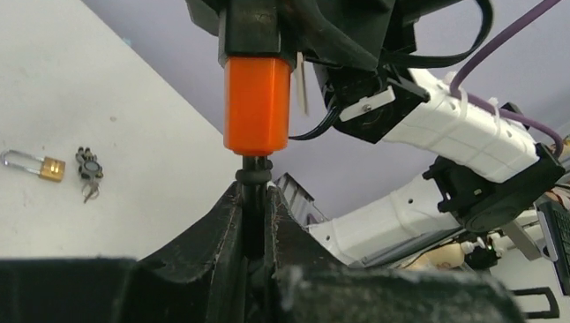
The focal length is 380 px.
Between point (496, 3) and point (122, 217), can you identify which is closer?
point (122, 217)

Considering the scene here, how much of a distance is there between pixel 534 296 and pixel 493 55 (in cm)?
141.3

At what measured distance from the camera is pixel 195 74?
796 millimetres

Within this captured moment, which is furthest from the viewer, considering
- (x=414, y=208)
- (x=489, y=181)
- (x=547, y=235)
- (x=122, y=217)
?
(x=547, y=235)

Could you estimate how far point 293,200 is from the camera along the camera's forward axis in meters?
0.844

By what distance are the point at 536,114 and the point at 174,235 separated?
699 millimetres

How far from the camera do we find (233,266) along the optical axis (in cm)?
8.7

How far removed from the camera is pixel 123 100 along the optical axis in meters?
0.657

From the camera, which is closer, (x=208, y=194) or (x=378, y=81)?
(x=378, y=81)

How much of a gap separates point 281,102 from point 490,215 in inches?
15.86

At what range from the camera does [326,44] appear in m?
0.116

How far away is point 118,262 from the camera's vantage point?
0.034 m

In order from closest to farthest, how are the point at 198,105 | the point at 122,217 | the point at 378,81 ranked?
the point at 378,81 → the point at 122,217 → the point at 198,105

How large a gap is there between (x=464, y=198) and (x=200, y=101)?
0.573 meters

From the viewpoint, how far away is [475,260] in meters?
1.380

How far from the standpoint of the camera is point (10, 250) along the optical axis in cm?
41.6

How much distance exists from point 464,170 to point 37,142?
0.548m

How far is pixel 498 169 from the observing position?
0.388 m

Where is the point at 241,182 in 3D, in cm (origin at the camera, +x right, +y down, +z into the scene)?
(-1.4, 0.7, 12.4)

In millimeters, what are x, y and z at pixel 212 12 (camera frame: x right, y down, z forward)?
(-21, -43, 108)

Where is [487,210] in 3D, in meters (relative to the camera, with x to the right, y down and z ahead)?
(0.219, 0.053, 0.423)

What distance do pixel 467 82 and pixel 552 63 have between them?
0.465 feet

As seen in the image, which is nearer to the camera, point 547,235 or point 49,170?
point 49,170
